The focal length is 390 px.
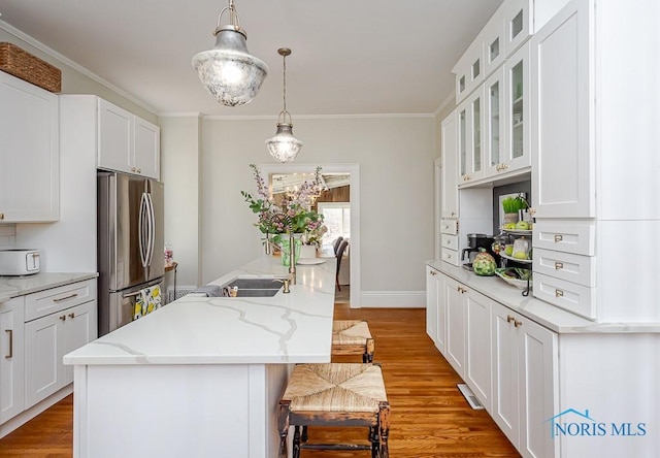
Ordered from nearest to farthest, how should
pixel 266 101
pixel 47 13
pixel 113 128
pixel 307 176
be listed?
1. pixel 47 13
2. pixel 113 128
3. pixel 266 101
4. pixel 307 176

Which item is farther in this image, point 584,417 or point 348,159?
point 348,159

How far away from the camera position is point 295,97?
4.58m

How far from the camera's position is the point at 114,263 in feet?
10.2

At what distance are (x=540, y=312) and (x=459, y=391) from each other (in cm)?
136

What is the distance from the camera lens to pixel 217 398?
3.85 feet

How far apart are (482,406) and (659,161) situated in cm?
180

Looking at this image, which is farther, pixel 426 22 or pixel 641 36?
pixel 426 22

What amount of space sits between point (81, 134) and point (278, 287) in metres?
2.06

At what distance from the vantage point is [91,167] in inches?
120

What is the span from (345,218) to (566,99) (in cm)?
966

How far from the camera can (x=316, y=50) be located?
11.0 feet

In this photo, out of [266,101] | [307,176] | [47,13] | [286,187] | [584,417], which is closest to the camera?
[584,417]

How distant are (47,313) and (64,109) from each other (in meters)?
1.58

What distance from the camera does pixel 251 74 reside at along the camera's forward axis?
56.1 inches

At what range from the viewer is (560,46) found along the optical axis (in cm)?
174

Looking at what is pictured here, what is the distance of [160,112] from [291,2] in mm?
3266

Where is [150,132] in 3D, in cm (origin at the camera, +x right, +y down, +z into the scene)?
(-185, -99, 399)

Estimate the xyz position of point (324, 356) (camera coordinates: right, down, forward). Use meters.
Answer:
(-0.02, 0.36, 1.11)

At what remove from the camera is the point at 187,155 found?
5.21 metres

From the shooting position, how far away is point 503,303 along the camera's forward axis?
196 cm

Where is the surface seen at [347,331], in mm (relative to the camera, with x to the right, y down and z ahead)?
(100, 602, 2279)

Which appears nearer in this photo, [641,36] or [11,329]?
[641,36]
